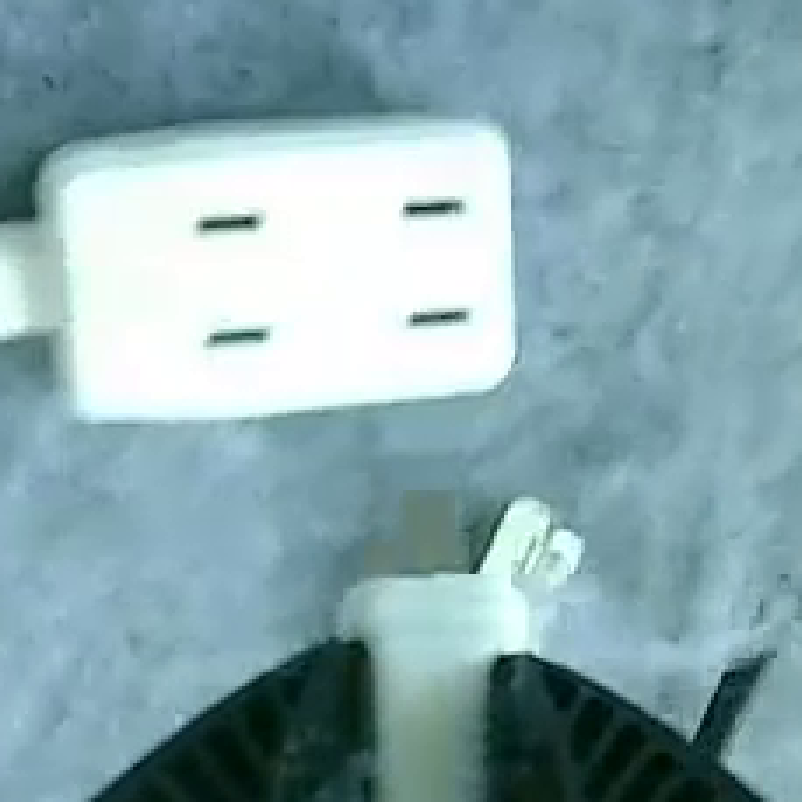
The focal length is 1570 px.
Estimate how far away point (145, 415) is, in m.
0.167
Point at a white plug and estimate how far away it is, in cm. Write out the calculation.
Position in the image: (243, 271)
Edge pixels: (236, 124), (249, 414)
Size in the image = sqrt((249 - 236)^2 + (414 - 124)^2) = 290 px
Physical size: about 3.1 cm
Depth = focal length * physical size / size in the image = 1570 * 3.1 / 290 = 16.8 cm
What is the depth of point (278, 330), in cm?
16.9
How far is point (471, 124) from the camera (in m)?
0.172
